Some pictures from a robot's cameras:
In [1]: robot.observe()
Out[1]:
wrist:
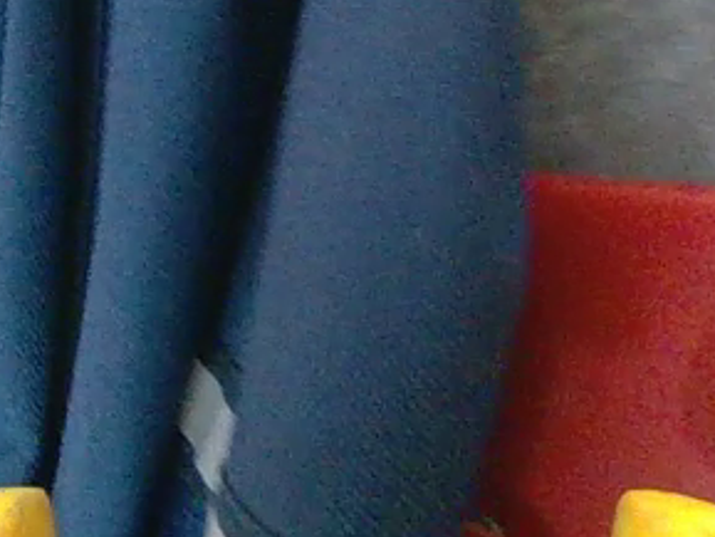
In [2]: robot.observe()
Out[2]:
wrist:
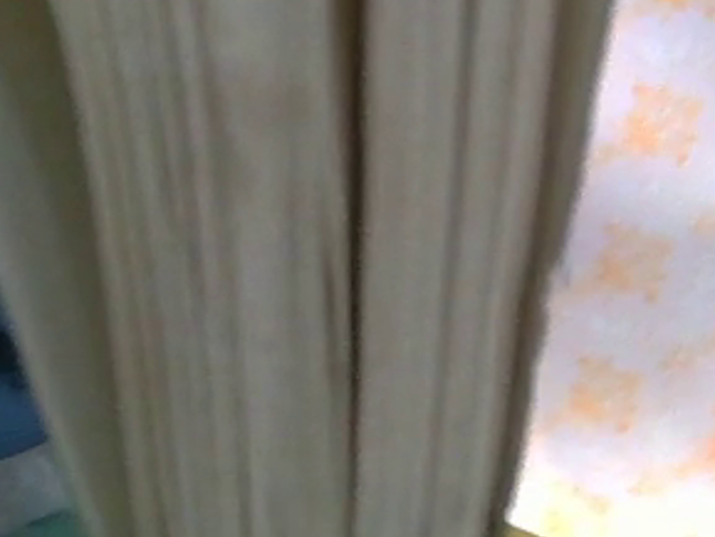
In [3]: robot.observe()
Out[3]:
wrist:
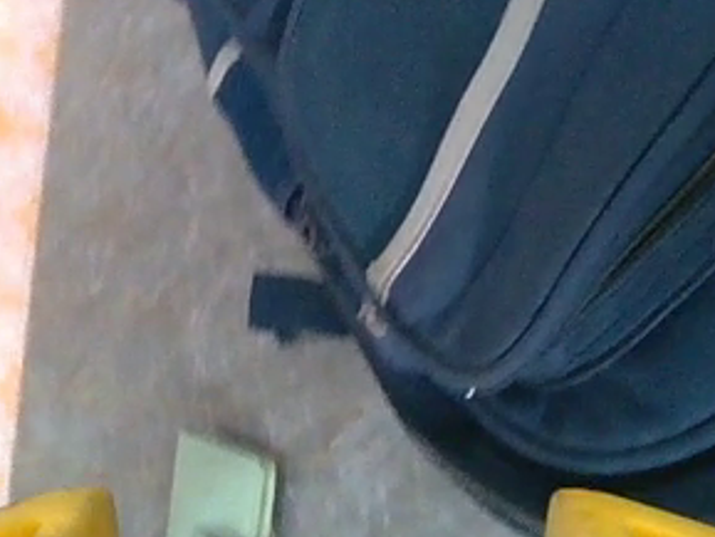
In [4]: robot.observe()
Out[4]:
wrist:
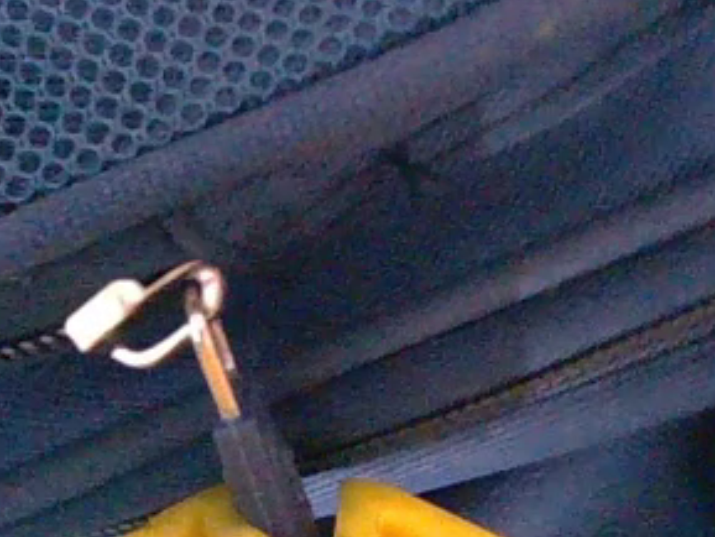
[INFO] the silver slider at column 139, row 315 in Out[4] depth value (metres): 0.091
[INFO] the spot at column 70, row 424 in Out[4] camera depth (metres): 0.108
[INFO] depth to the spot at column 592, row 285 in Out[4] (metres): 0.106
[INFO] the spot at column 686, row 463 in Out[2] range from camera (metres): 0.676
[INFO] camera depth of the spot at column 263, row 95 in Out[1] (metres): 0.116
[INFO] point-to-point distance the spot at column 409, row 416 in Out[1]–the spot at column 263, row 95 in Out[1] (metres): 0.043
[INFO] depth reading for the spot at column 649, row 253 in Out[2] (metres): 0.648
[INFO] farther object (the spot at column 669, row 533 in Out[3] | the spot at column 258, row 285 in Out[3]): spot at column 258, row 285 in Out[3]
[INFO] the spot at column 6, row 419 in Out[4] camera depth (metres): 0.107
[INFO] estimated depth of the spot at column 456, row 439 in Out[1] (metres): 0.102
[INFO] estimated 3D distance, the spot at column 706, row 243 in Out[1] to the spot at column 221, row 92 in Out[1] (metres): 0.058
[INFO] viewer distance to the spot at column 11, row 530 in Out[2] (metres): 0.377
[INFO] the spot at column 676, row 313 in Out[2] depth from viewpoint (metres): 0.653
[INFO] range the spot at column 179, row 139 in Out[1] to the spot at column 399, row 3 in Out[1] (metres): 0.034
